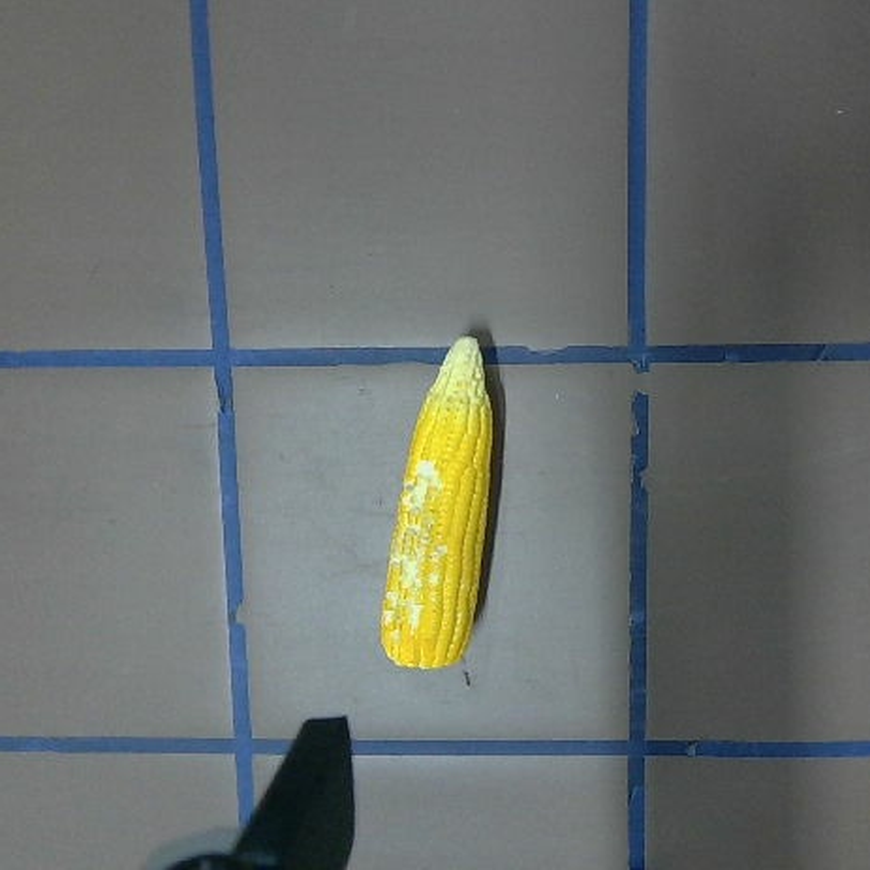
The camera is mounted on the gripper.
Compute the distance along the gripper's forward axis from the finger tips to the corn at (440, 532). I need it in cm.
Around 30.2 cm.
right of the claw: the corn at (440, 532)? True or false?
False.
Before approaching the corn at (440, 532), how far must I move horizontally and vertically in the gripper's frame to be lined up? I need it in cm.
Left: 6.9 cm, down: 3.6 cm.
